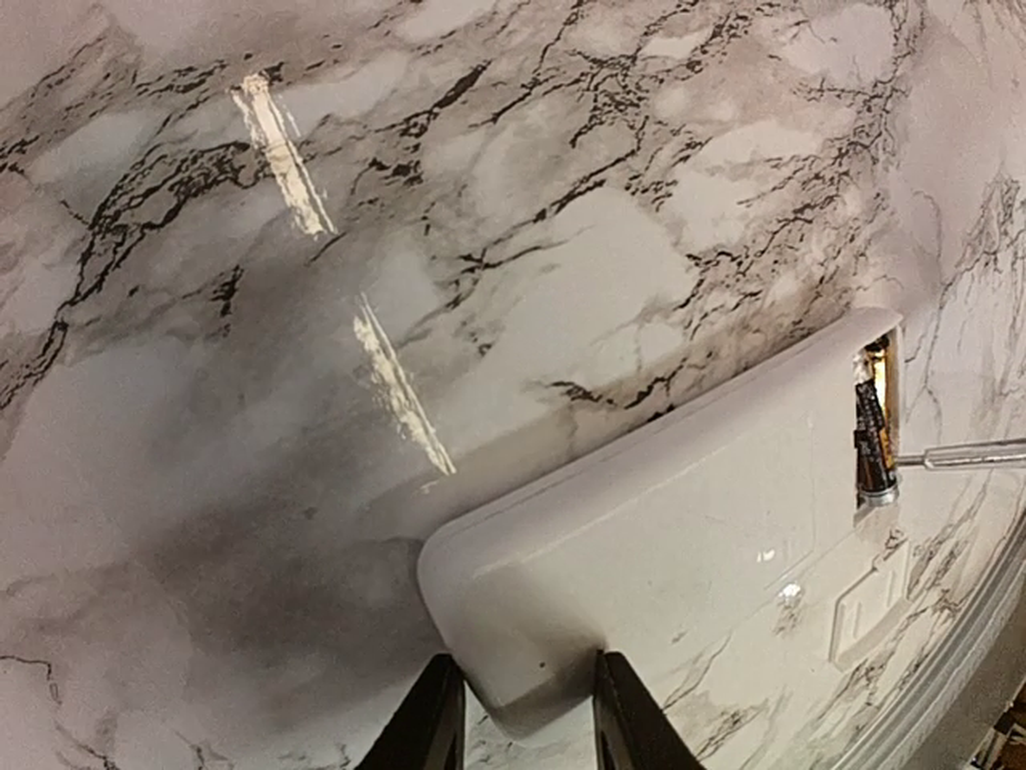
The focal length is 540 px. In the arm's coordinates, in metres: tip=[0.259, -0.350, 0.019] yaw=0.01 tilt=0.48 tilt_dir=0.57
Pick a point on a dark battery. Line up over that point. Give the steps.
Dark battery: at (877, 477)
Spot straight below the gripper: (528, 677)
Gap right in the image ~ 0.093 m
Gap up in the image ~ 0.026 m
Image right, in the arm's axes = (cos(yaw), sin(yaw)) = (cos(0.01), sin(0.01)) = (1.000, 0.010)
Image up, in the arm's axes = (-sin(yaw), cos(yaw)) = (-0.010, 1.000)
Move = gap right * image right + gap up * image up = 0.093 * (1.000, 0.010) + 0.026 * (-0.010, 1.000) = (0.093, 0.027) m
Target = tip + move = (0.259, -0.350) + (0.093, 0.027) = (0.352, -0.323) m
Distance to move = sqrt(0.093**2 + 0.027**2) = 0.097 m
Already lined up (within 0.02 m)? 0.097 >= 0.02, so no
